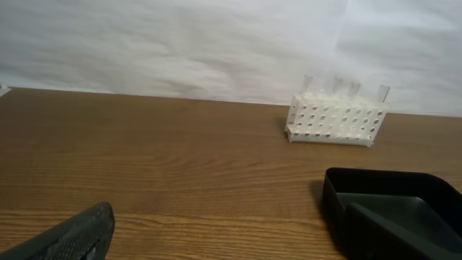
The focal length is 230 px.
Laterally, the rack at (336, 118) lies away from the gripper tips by 0.201 metres right.
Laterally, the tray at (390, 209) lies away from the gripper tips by 0.235 metres right.
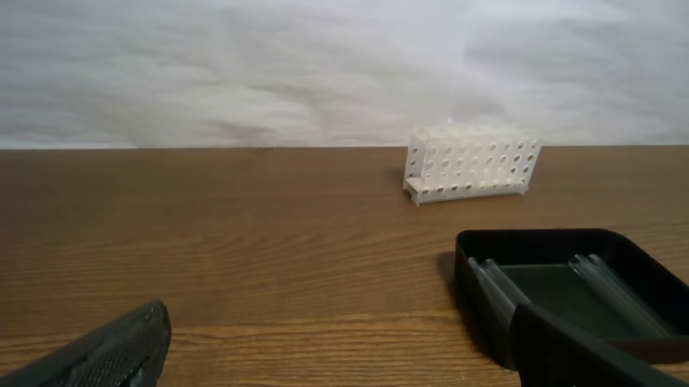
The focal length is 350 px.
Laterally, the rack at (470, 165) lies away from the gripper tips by 0.165 metres right.
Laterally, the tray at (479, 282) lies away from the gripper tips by 0.116 metres right.
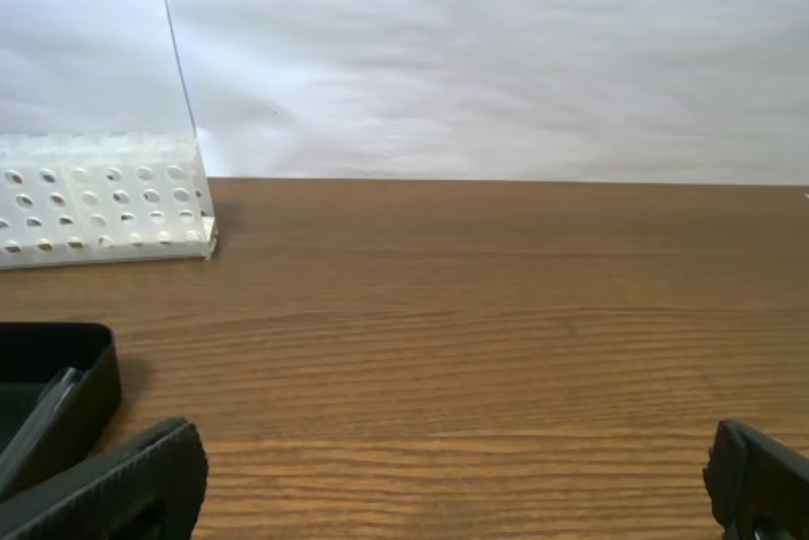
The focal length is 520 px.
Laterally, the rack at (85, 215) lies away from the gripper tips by 0.309 metres left.
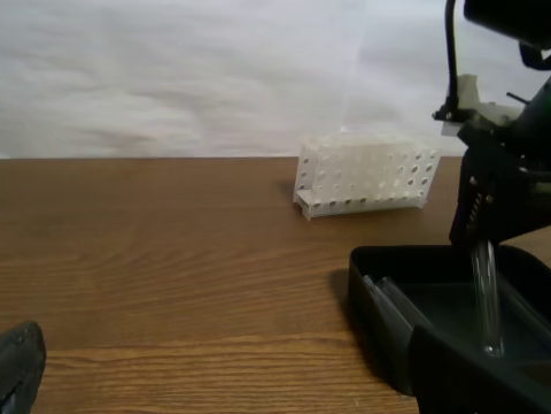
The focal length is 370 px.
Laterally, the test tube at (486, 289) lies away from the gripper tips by 0.203 metres right.
